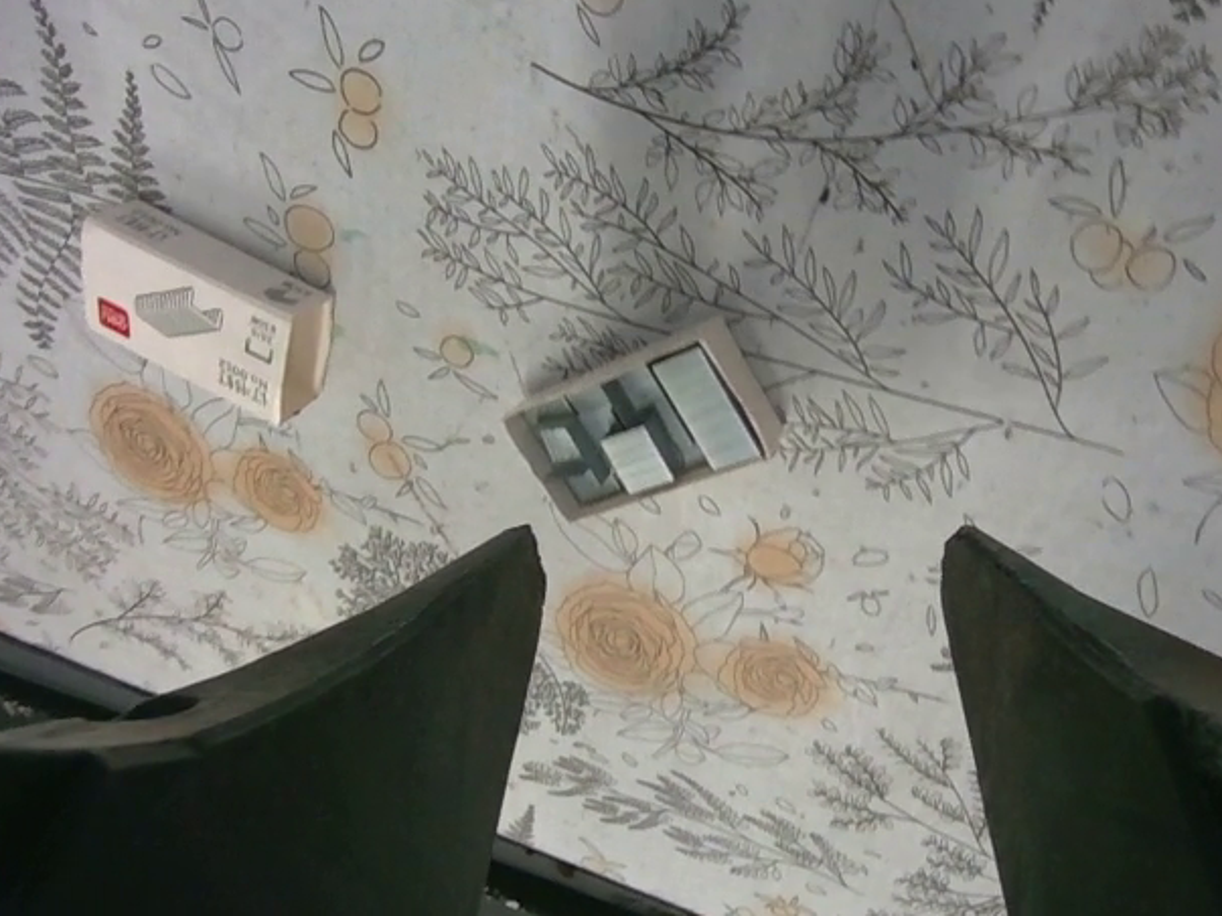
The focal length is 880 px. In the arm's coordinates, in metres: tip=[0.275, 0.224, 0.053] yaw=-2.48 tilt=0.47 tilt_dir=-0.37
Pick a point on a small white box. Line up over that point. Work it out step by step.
Small white box: at (195, 307)
Where the gripper would land: (800, 421)
Error right in the image ≈ -0.137 m
Error up in the image ≈ 0.022 m
Image right, in the arm's axes = (cos(yaw), sin(yaw)) = (cos(-2.48), sin(-2.48)) = (-0.789, -0.614)
Image up, in the arm's axes = (-sin(yaw), cos(yaw)) = (0.614, -0.789)
Move = error right · image right + error up · image up = -0.137 · (-0.789, -0.614) + 0.022 · (0.614, -0.789) = (0.122, 0.067) m
Target = tip + move = (0.275, 0.224) + (0.122, 0.067) = (0.397, 0.291) m
Length of the move = √(0.122² + 0.067²) = 0.139 m
Lined up to begin with (within 0.02 m)? 0.139 ≥ 0.02, so no
